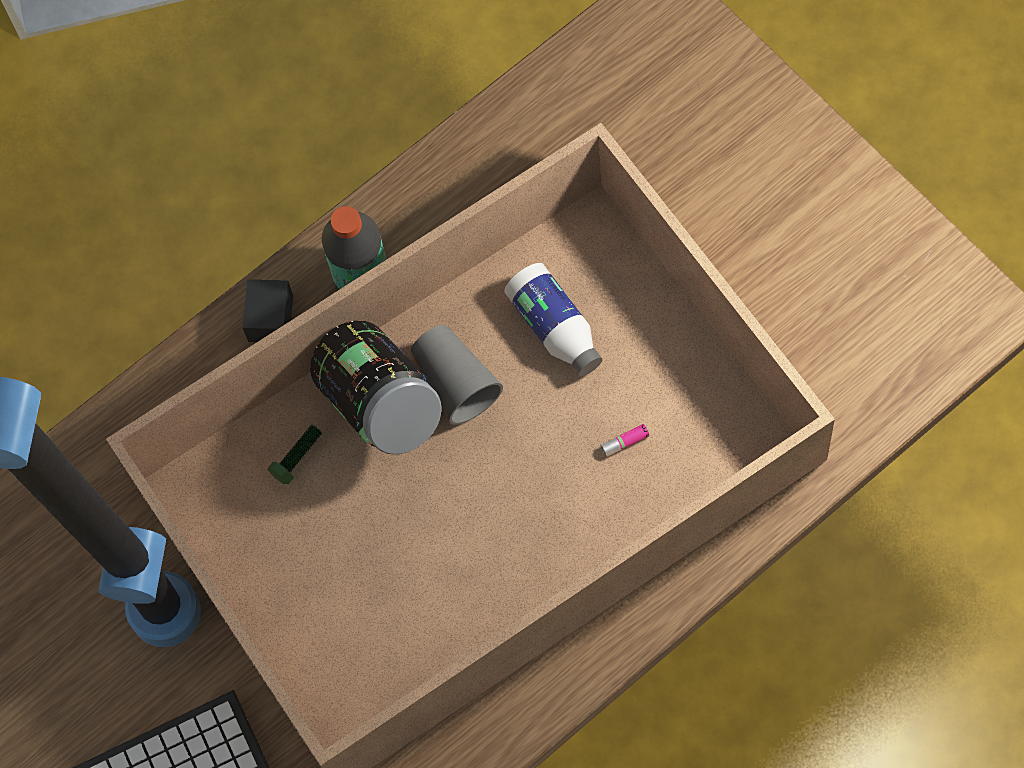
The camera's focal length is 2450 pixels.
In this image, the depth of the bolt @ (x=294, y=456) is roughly 252 cm.
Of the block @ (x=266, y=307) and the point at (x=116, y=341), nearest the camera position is the block @ (x=266, y=307).
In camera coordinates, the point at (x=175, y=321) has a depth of 360 cm.
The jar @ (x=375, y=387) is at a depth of 242 cm.
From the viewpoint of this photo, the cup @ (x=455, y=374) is 249 cm away.
